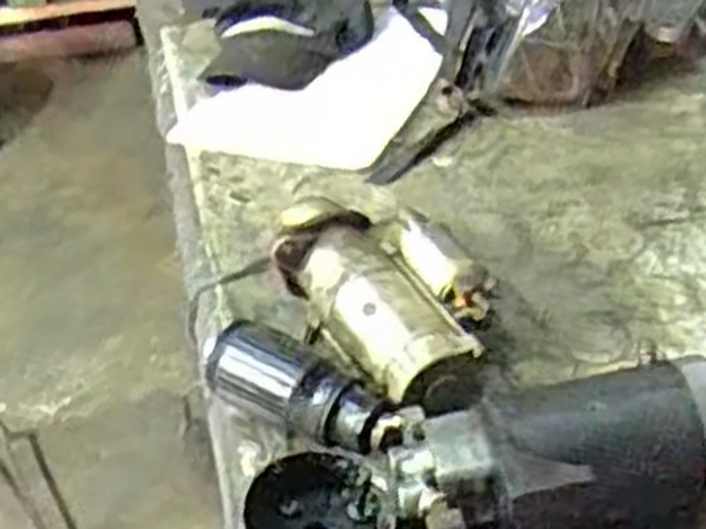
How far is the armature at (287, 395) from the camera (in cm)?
89.1
